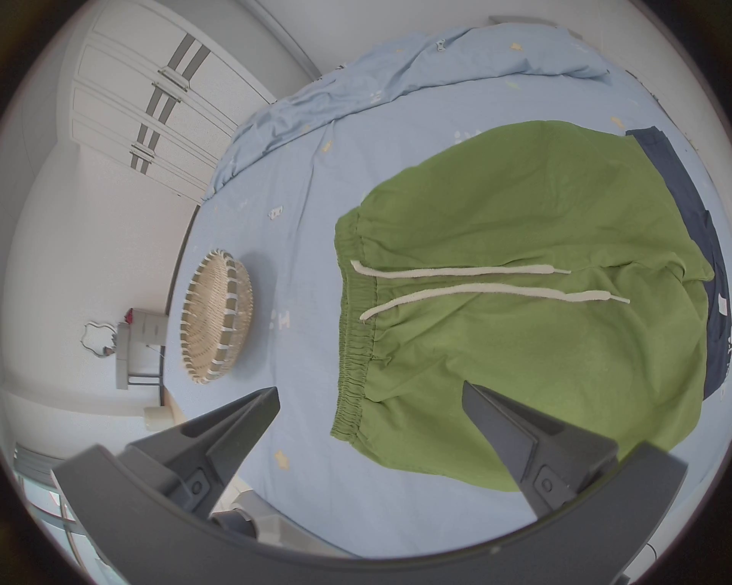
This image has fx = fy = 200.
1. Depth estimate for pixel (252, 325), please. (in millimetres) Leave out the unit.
344
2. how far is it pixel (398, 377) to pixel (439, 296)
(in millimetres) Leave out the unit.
91
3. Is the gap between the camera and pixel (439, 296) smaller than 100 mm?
Nope.
